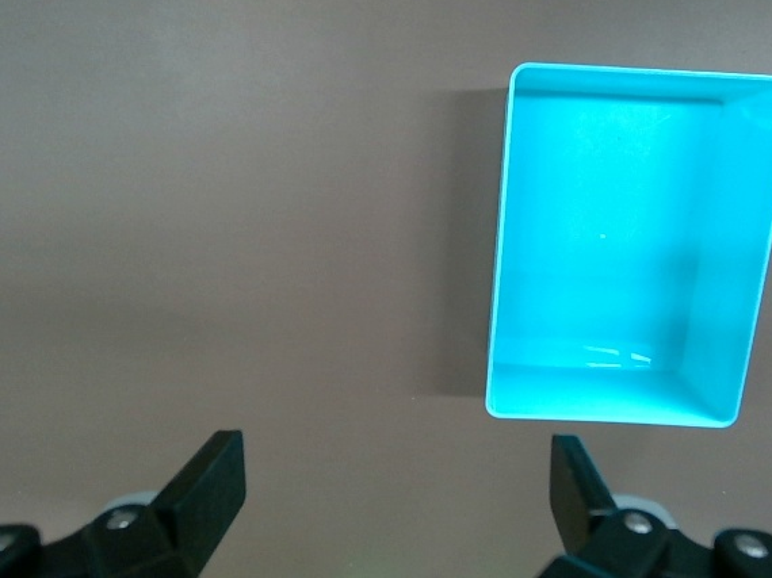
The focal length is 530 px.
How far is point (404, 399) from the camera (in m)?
0.604
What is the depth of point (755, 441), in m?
0.610
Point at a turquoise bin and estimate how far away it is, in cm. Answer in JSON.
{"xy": [642, 188], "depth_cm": 54.7}
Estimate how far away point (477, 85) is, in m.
0.531
